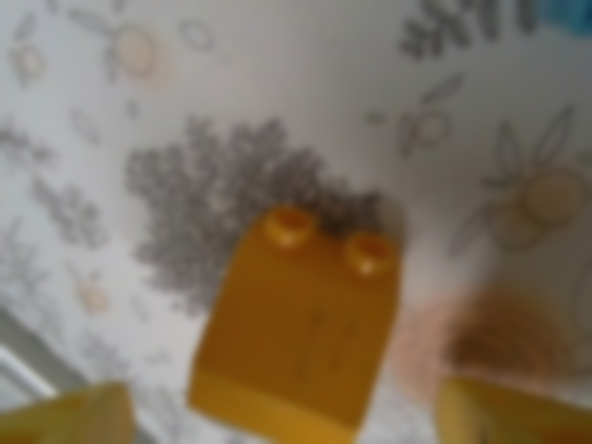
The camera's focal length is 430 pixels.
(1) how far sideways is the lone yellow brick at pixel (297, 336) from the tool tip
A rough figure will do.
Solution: My estimate is 2 mm to the right.
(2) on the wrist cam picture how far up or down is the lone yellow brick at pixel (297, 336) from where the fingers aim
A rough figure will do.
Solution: Nudge it 23 mm up.
